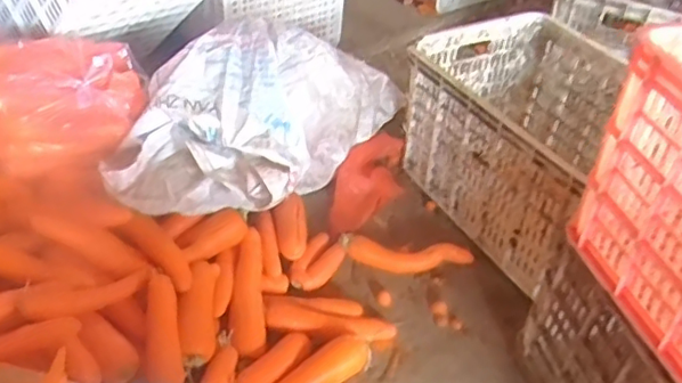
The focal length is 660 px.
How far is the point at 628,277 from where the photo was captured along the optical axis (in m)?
0.77

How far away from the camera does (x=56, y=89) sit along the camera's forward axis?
1.21m

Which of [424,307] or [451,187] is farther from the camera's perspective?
[451,187]

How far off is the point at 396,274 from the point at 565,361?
14.93 inches

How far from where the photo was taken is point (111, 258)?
103.7cm

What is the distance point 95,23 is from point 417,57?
655mm

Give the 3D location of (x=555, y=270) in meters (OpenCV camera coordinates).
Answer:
(0.313, 0.116, 0.964)

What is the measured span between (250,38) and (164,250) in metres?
0.43

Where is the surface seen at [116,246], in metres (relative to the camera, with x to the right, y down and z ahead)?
(-0.358, 0.088, 1.055)

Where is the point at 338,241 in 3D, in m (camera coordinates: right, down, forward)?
(-0.005, 0.094, 1.257)

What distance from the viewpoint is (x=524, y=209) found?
1.17 m

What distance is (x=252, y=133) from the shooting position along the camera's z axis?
1105mm

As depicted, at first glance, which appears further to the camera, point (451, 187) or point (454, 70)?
point (454, 70)

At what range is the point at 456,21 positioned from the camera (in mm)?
2417

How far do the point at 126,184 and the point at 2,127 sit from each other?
27.4 centimetres

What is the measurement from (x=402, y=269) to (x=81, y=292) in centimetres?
57.5

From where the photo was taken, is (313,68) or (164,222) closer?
(164,222)

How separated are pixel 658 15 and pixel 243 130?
1.19m

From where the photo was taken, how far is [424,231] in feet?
4.52

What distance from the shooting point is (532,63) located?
1604mm

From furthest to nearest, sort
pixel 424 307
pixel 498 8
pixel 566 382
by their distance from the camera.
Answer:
pixel 498 8, pixel 424 307, pixel 566 382

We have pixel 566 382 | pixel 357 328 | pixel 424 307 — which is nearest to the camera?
pixel 566 382

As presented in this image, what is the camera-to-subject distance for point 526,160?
114.0 cm
